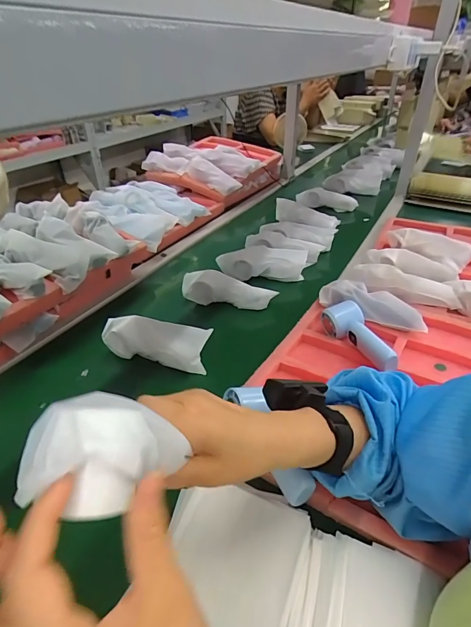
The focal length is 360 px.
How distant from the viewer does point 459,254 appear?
0.81m

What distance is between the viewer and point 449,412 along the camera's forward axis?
0.31m

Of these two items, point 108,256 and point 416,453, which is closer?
point 416,453

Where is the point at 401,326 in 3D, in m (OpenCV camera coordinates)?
(0.280, 0.023, 0.612)

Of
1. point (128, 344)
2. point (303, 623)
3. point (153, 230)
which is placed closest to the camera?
point (303, 623)

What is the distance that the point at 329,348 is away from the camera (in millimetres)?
611

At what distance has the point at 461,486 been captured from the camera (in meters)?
0.28

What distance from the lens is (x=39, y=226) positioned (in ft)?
2.38

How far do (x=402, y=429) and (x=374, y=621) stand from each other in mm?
170

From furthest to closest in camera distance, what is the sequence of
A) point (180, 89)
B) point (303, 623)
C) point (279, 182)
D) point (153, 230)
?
point (279, 182) > point (153, 230) > point (180, 89) > point (303, 623)

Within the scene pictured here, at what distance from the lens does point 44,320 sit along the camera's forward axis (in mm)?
625

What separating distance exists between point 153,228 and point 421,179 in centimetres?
91.0

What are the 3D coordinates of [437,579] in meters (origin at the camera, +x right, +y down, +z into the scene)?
(0.190, 0.250, 0.334)

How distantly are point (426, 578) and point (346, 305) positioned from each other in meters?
0.39

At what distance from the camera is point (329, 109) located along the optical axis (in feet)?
6.07

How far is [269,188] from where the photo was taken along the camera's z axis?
138.8 cm

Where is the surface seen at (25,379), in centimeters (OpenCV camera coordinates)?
(-34.4, 10.8, 59.0)

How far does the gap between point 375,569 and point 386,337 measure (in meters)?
0.37

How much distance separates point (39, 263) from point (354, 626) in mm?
673

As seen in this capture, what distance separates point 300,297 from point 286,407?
0.51 m

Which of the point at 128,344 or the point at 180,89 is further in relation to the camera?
the point at 128,344

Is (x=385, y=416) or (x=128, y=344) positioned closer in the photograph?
(x=385, y=416)

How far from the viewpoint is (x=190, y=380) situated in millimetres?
596
